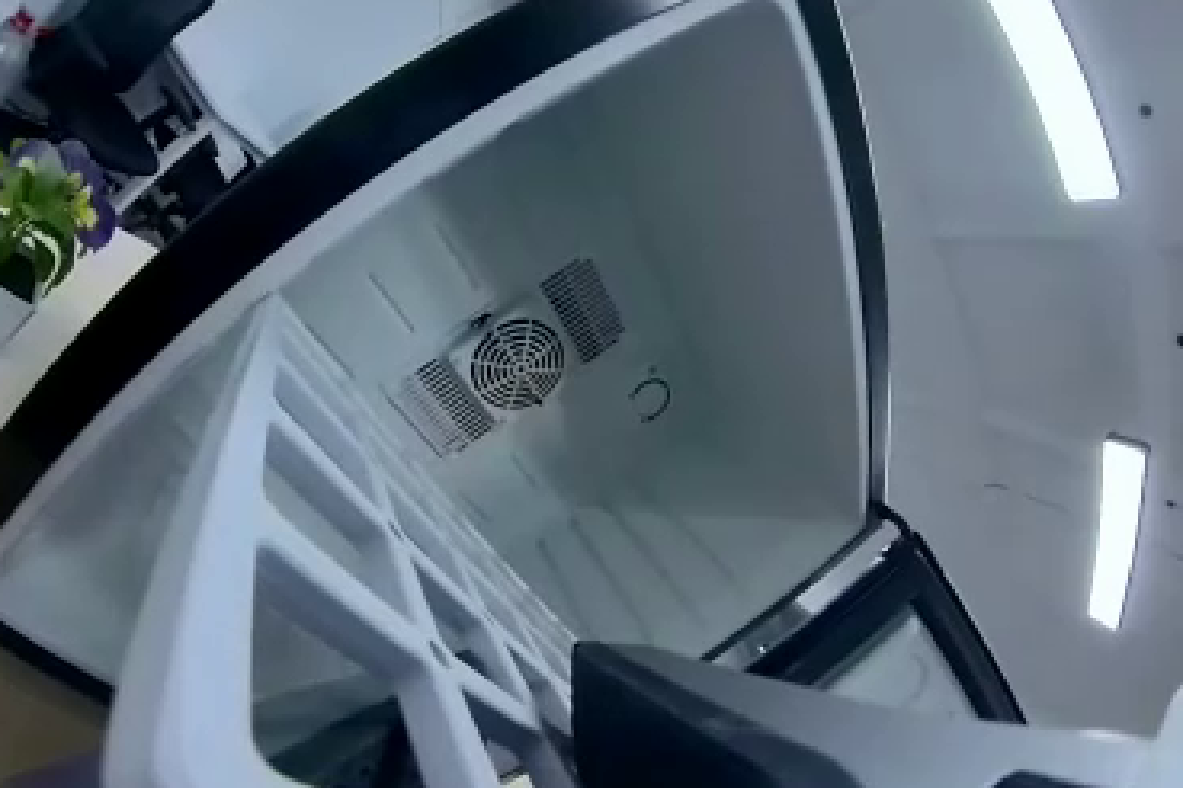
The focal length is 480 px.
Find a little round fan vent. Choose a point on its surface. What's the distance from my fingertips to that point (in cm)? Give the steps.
Where the fingertips would meet: at (557, 640), depth ≈ 11.0 cm
Little round fan vent: at (514, 366), depth ≈ 39.7 cm
Forward = object depth - fingertip depth = 39.7 - 11.0 = 28.7 cm
Right of the fingertips ≈ -1.6 cm
Down from the fingertips ≈ -9.6 cm
Distance = sqrt(forward^2 + right^2 + down^2) = sqrt(28.7^2 + (-1.6)^2 + (-9.6)^2) = 30.3 cm
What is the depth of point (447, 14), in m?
2.71
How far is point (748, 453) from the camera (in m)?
0.43
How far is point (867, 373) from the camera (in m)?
0.24
